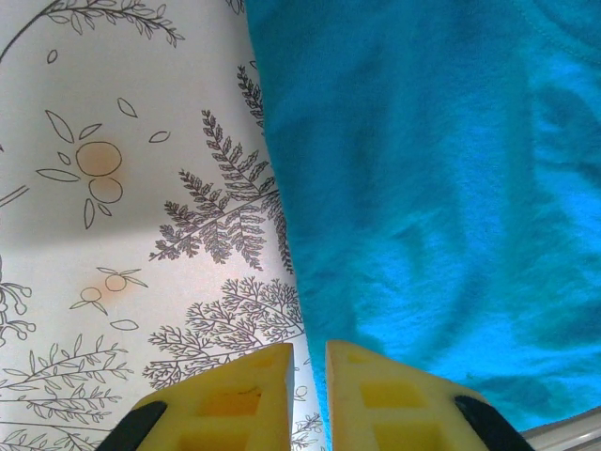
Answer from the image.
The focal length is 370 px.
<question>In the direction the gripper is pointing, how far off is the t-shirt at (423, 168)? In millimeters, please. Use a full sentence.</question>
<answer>The forward offset of the t-shirt at (423, 168) from the gripper's fingertips along the approach axis is 57 mm.</answer>
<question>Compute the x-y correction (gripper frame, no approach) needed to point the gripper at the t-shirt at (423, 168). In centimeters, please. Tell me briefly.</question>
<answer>Shift 4.1 cm right and 3.3 cm up.</answer>
